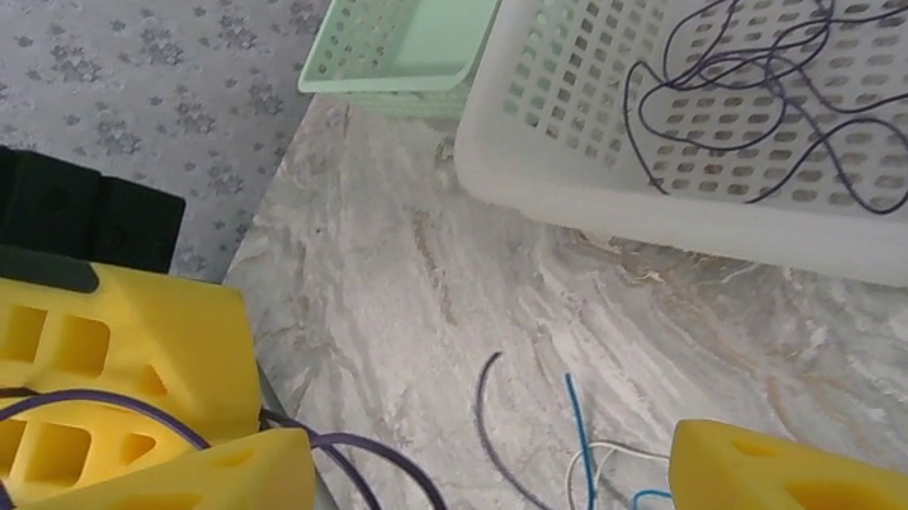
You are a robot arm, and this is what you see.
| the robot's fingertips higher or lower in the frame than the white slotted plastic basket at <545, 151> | Lower |
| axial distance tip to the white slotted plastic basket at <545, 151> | 23cm |
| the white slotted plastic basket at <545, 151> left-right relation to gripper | Right |
